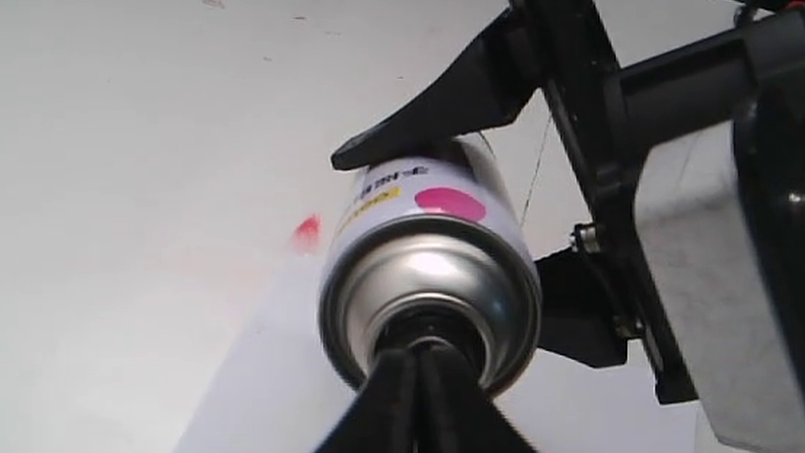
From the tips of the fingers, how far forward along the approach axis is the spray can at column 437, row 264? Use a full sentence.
The gripper's remaining advance to be level with the spray can at column 437, row 264 is 1.7 inches.
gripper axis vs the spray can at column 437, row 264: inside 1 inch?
Yes
